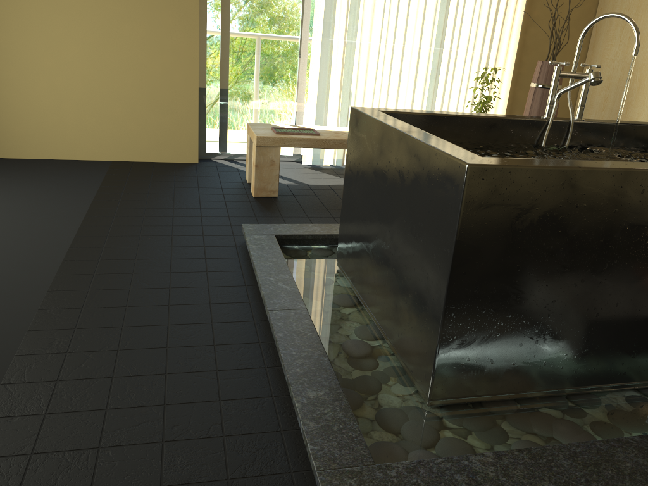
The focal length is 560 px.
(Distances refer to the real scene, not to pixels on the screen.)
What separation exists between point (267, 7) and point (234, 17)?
26cm

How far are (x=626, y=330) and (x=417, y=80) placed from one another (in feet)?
10.6

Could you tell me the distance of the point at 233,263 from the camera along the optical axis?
2.59 meters

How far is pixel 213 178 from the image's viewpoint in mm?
4002

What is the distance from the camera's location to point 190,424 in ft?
5.00

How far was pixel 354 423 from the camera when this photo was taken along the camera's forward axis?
146 cm

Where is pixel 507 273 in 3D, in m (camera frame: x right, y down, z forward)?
(0.50, 0.11, 1.54)

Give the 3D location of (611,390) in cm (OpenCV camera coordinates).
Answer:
(92, 50, 180)

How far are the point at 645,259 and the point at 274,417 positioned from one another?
1.17 meters

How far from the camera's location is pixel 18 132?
404 centimetres

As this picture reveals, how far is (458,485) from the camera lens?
1.28 m

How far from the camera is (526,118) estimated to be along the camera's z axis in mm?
2484

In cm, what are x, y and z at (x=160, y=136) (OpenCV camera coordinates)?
(-125, -75, 428)

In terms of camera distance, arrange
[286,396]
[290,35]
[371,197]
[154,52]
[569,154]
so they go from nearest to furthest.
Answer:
[286,396] < [371,197] < [569,154] < [154,52] < [290,35]

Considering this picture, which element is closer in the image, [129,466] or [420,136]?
[129,466]

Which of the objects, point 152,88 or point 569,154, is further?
point 152,88

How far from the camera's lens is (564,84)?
4.92 meters

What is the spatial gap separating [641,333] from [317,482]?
1.13 metres

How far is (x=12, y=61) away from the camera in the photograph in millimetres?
3879

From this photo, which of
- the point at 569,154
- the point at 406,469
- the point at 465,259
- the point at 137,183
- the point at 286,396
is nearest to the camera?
the point at 406,469

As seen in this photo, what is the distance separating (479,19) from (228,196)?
2.54 metres

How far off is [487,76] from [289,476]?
3.35m

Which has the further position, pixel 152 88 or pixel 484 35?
pixel 484 35
